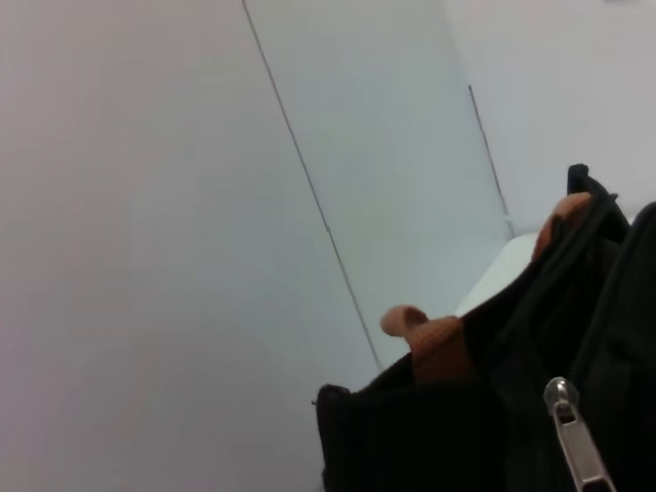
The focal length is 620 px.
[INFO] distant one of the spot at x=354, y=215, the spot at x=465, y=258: The spot at x=465, y=258.
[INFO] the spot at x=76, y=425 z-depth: 349 mm.
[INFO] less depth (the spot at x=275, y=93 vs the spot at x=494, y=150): The spot at x=275, y=93.
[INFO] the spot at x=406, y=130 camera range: 686 mm.
